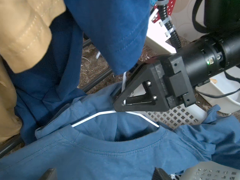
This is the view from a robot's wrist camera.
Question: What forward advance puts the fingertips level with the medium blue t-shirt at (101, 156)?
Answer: 9.3 cm.

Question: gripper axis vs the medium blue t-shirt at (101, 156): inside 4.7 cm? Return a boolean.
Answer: False

